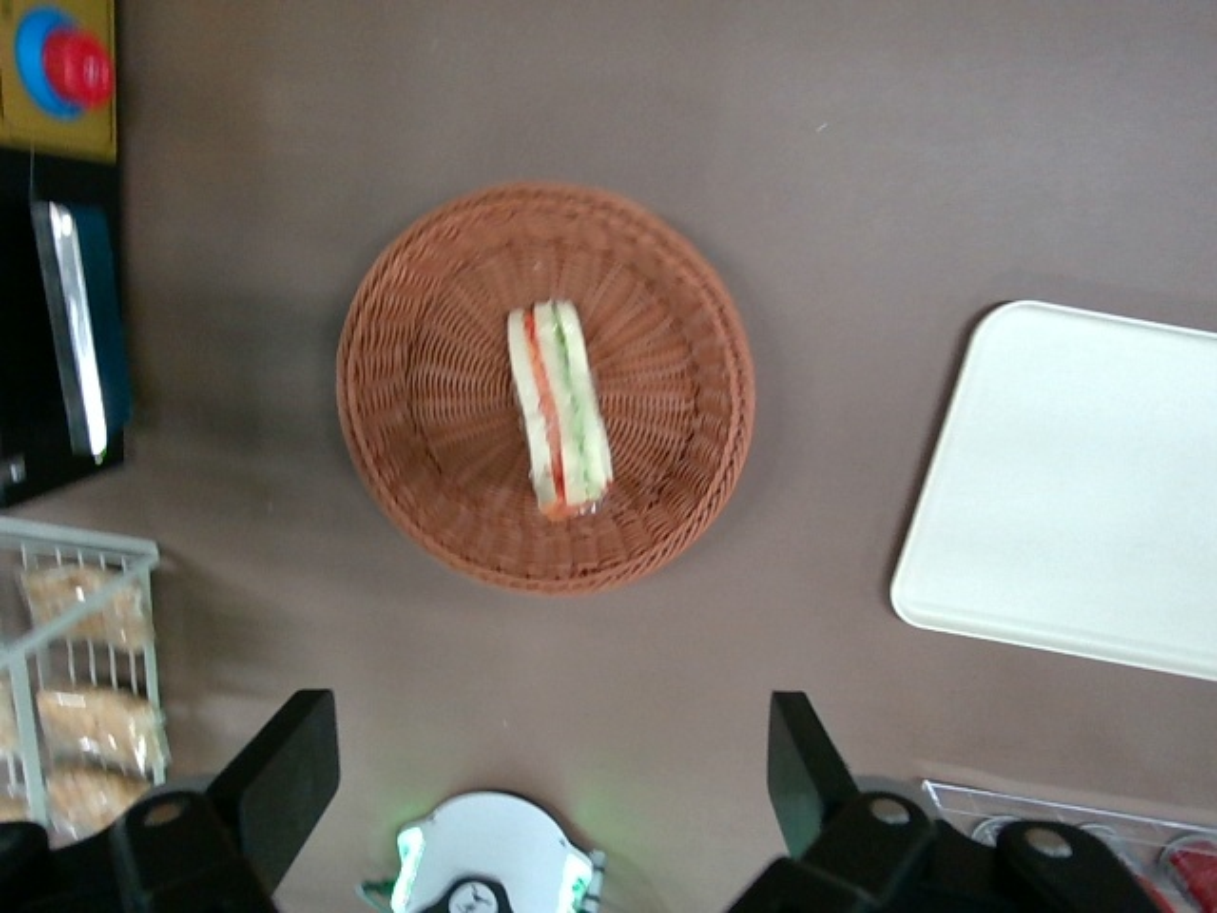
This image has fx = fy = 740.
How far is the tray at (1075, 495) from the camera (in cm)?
58.8
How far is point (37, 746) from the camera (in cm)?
60.2
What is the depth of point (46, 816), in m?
0.655
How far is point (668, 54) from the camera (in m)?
0.485
